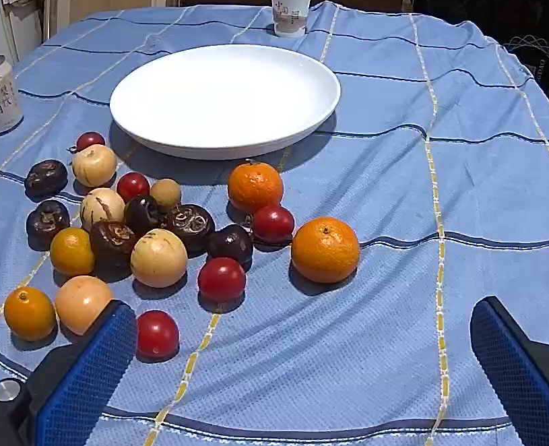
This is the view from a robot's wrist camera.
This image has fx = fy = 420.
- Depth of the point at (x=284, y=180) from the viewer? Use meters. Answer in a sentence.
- Looking through the camera, the point at (x=284, y=180) is about 0.377 meters away.
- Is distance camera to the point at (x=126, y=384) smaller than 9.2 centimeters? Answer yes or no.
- No
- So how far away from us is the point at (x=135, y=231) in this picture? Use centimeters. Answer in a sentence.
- From the viewpoint of this photo, the point at (x=135, y=231) is 31.2 centimeters away.
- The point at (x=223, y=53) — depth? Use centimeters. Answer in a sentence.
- Seen from the camera, the point at (x=223, y=53) lies at a depth of 52.3 centimeters.
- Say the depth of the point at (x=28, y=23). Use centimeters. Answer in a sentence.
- The point at (x=28, y=23) is at a depth of 141.1 centimeters.
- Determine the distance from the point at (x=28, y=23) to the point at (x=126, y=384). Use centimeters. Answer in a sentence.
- As the crow flies, the point at (x=28, y=23) to the point at (x=126, y=384) is 180.0 centimeters.
